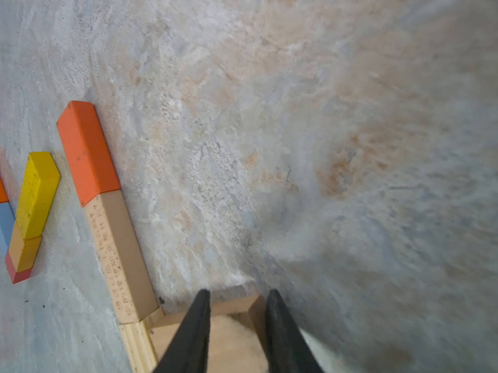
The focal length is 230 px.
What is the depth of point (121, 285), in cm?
13.7
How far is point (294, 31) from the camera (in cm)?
8.3
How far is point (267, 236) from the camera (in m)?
0.098
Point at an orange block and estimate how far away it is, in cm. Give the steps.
Pixel: (86, 150)
Endpoints: (70, 102), (100, 193)
Span in the image = √((100 − 70)² + (193 − 102)²) = 96 px
Actual span ≈ 6.0 cm
Depth = focal length × actual span / span in the image = 230 × 6.0 / 96 = 14.4 cm
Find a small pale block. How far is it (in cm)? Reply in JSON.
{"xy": [135, 342], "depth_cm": 13.5}
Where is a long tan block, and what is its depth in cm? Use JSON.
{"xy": [120, 251], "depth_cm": 13.7}
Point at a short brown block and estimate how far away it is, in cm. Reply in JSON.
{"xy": [234, 307], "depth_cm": 10.1}
